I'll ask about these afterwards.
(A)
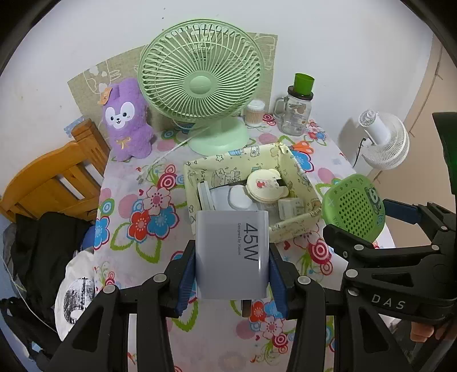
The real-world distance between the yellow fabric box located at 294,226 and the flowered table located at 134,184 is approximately 0.373 m.
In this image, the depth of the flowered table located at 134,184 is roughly 0.392 m.
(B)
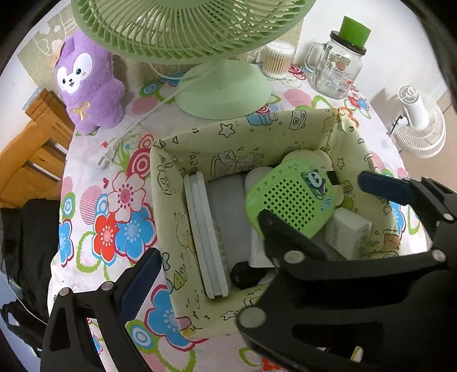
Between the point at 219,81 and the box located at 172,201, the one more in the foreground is the box located at 172,201.
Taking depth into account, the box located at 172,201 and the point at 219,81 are 0.228 m apart.
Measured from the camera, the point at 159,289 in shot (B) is 0.182 m away.
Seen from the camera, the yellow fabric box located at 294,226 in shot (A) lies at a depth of 0.246 m.
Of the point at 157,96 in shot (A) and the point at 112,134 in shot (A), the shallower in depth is the point at 157,96 in shot (A).
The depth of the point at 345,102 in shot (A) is 0.560 m.
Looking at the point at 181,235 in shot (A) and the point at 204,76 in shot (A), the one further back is the point at 181,235 in shot (A).
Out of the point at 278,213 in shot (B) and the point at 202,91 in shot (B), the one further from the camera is the point at 202,91 in shot (B).
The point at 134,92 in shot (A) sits 0.327 m from the camera.
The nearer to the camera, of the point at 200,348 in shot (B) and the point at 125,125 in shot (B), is the point at 200,348 in shot (B).
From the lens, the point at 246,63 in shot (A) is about 0.214 m away.
